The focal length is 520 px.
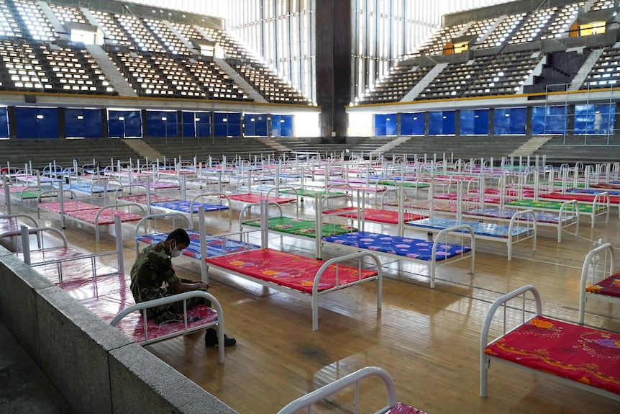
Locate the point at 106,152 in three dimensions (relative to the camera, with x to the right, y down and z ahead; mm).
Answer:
(-9603, -2574, 24500)

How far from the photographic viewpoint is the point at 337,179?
53.5 ft

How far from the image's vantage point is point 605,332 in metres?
3.63

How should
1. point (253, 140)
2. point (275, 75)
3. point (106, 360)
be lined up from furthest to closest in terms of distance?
1. point (275, 75)
2. point (253, 140)
3. point (106, 360)

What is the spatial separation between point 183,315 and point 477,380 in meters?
2.26

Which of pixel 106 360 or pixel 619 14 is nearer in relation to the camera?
pixel 106 360

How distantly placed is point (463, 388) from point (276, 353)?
4.83 feet

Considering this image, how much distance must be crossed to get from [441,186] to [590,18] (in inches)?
824

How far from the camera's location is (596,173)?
14.5m

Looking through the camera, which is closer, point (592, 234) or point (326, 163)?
point (592, 234)

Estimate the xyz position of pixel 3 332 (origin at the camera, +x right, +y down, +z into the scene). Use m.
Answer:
(-2.61, 1.07, 4.44)

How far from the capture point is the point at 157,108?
86.6ft

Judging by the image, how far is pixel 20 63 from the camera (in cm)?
2459

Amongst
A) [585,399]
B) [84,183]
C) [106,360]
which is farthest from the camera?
[84,183]

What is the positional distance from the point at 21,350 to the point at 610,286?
16.3 feet

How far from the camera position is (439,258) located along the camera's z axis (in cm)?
604

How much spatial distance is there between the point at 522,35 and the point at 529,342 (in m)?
33.5

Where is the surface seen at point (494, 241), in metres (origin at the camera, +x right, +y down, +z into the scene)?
(3.06, 0.57, 8.63)

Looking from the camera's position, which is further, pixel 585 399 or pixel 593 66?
pixel 593 66

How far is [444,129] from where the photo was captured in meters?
29.8

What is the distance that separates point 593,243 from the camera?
831cm

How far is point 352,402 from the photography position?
11.2 feet

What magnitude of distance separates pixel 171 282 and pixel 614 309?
4.26 metres
